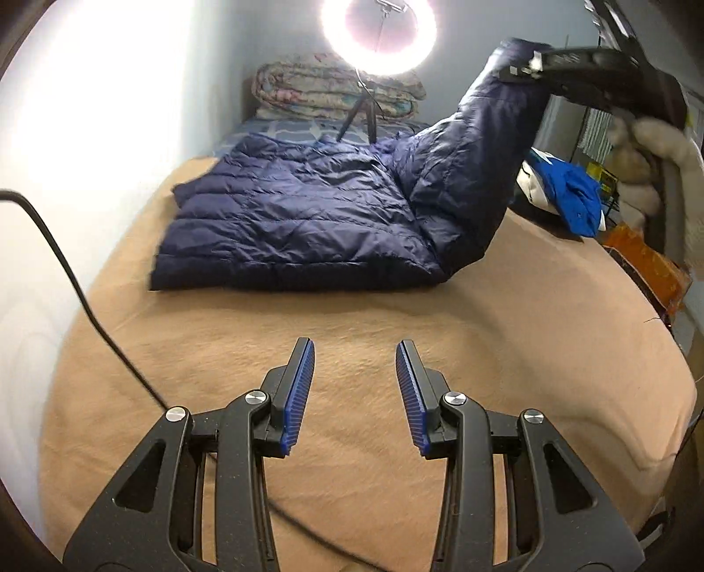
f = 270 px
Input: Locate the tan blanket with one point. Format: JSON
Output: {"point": [396, 330]}
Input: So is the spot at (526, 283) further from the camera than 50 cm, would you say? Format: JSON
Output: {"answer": false}
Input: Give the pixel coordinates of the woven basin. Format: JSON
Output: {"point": null}
